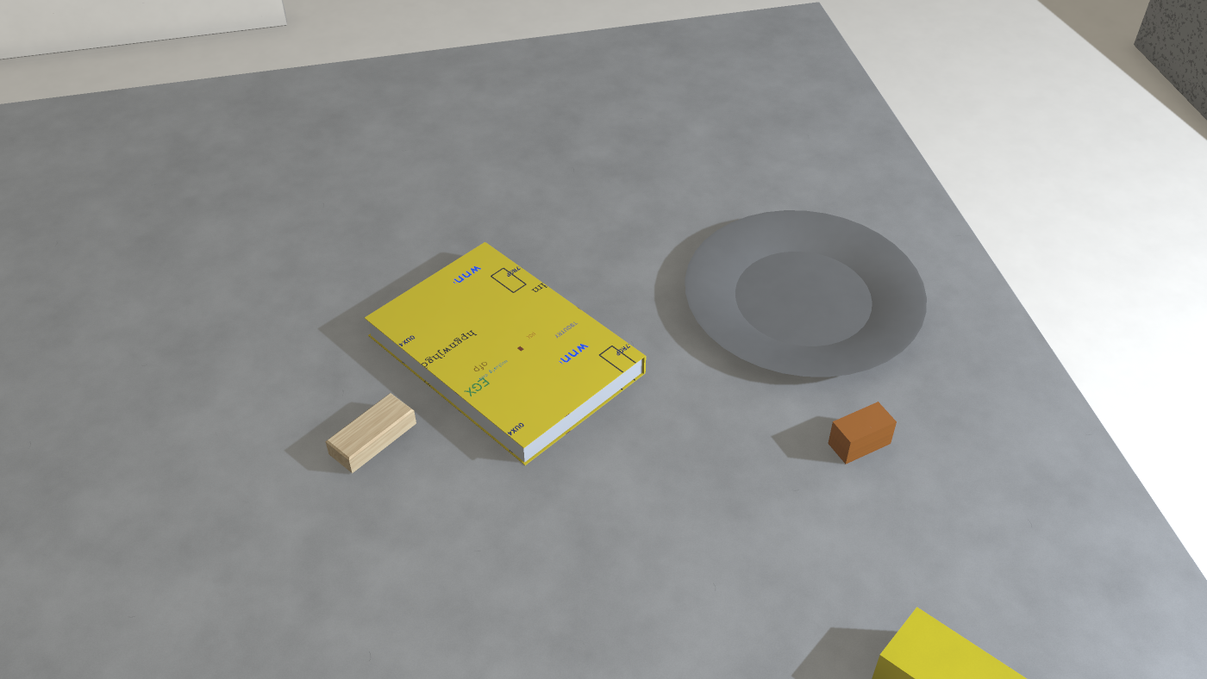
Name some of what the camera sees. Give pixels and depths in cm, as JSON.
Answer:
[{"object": "plate", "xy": [805, 293], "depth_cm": 104.3}]

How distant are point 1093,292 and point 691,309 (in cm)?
128.7

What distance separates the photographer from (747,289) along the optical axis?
104.7cm

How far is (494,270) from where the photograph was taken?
103.8cm

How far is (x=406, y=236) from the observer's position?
1.10 metres

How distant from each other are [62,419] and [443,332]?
0.31 metres

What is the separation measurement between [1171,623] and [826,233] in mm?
436

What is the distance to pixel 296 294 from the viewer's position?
1049 mm

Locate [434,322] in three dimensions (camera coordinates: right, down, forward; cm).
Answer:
(-14.1, -1.4, 99.4)

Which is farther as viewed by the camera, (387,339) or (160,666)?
(387,339)

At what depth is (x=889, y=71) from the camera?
2.51m

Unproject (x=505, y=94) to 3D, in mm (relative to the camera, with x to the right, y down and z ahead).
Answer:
(-103, -258, 1258)

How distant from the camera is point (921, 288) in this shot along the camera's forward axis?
1.03 meters

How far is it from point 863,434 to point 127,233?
69.0 cm

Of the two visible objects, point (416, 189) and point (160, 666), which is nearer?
point (160, 666)

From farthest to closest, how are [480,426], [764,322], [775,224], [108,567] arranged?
[775,224]
[764,322]
[480,426]
[108,567]

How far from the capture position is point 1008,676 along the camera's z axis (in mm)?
760

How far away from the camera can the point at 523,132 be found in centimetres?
121.2
